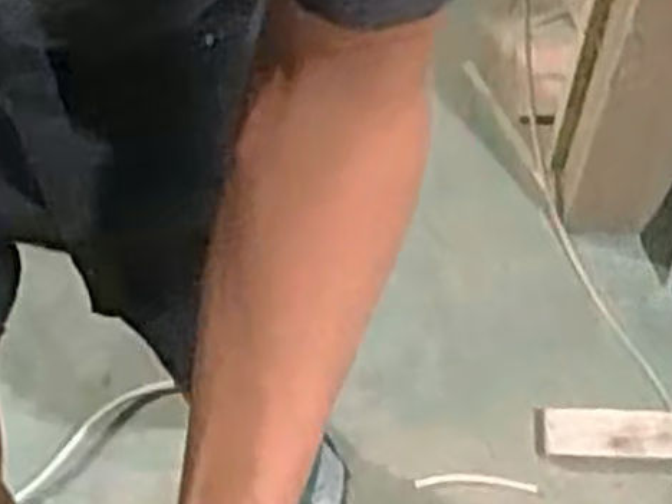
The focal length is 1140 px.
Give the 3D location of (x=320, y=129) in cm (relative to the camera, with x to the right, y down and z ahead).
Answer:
(-0.6, -4.4, 42.4)

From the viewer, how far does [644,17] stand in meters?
1.11

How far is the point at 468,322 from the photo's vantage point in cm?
141.1

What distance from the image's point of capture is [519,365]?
4.569 feet

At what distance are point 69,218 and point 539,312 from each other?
0.91m

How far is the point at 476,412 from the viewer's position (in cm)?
136.7

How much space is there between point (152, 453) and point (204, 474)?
94.1 cm

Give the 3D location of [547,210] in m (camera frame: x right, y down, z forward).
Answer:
(0.275, -0.052, 1.495)

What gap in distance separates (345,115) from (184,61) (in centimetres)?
29.6

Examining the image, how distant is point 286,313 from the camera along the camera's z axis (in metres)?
0.44

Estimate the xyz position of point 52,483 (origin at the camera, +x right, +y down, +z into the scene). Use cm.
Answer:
(-33.0, 27.0, 131.4)

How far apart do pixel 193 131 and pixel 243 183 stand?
27.3 centimetres

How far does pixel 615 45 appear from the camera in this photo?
1173 mm

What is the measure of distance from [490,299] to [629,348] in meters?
0.18

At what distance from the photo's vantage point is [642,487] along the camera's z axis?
130.7 centimetres

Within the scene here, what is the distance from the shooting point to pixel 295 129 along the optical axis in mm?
426

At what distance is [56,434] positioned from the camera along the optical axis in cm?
134.6
